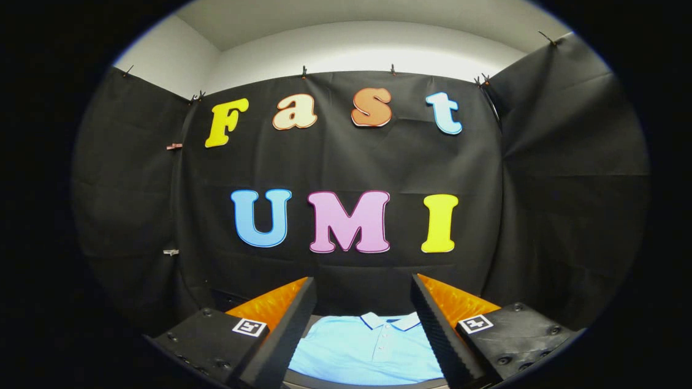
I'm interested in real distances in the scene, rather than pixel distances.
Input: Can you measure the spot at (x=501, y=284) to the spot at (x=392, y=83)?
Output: A straight line from the spot at (x=501, y=284) to the spot at (x=392, y=83) would be 1.352 m long.
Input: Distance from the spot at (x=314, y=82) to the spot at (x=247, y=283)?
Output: The spot at (x=314, y=82) lies at a distance from the spot at (x=247, y=283) of about 1.325 m.
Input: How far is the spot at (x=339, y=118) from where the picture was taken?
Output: The spot at (x=339, y=118) has a depth from the camera of 0.896 m.
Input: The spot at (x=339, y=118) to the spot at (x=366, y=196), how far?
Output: Going straight from the spot at (x=339, y=118) to the spot at (x=366, y=196) covers 0.455 m.
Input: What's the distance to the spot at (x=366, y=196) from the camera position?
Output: From where the picture was taken, the spot at (x=366, y=196) is about 0.846 m away.
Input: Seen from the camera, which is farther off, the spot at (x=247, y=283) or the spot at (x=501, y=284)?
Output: Of the spot at (x=247, y=283) and the spot at (x=501, y=284), the more distant from the viewpoint is the spot at (x=247, y=283).
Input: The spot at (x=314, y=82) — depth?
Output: Judging by eye, the spot at (x=314, y=82) is 0.931 m from the camera.
